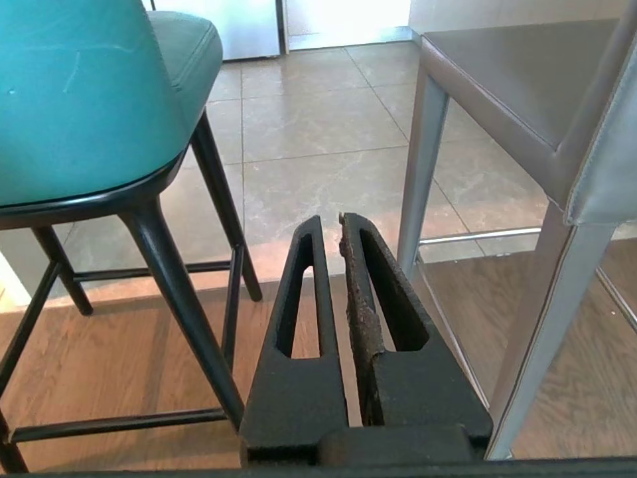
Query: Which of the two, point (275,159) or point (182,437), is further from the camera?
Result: Point (275,159).
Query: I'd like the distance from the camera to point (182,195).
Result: 1321 millimetres.
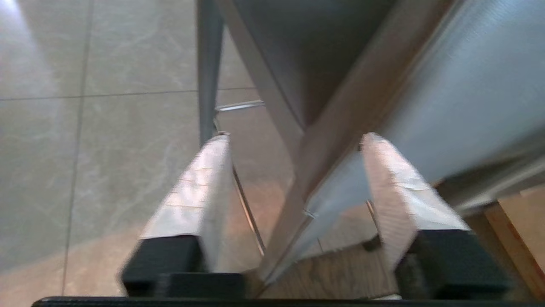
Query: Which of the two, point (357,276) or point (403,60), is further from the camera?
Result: Point (357,276).
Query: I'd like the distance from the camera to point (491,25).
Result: 92 millimetres.
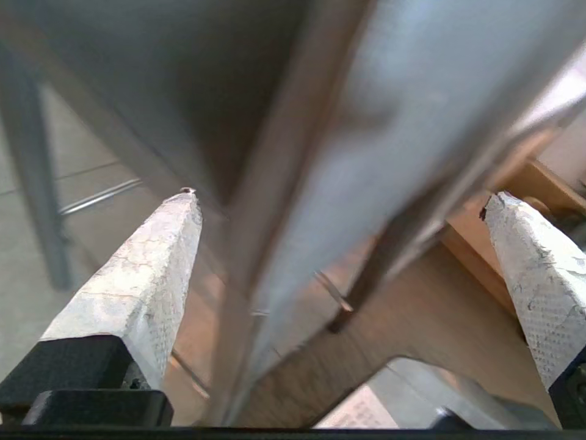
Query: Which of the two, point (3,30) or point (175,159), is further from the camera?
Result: Point (3,30).
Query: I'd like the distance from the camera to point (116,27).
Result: 333 millimetres.
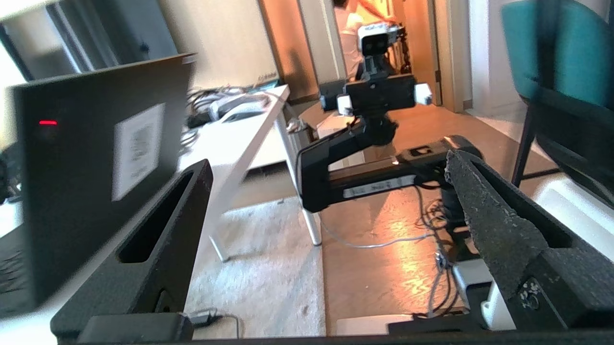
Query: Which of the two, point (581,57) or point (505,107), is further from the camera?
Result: Point (505,107).
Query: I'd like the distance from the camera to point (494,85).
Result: 2201 millimetres.
